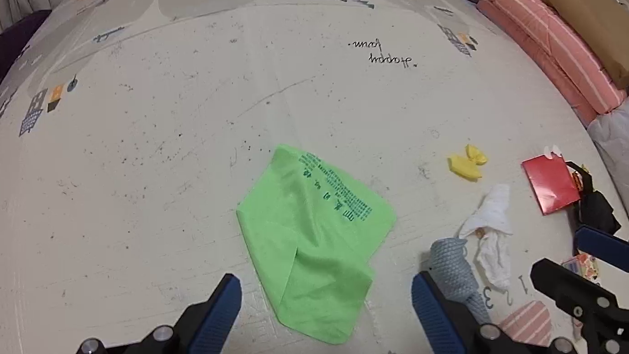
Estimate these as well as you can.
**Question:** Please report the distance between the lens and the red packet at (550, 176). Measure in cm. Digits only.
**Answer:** 32.1

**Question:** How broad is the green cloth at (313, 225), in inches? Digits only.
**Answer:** 4.9

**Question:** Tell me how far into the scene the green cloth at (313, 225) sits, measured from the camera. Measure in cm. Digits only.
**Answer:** 23.8

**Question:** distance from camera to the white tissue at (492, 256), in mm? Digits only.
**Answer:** 262

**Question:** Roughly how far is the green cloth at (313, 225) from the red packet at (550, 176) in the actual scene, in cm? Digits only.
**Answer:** 36.6

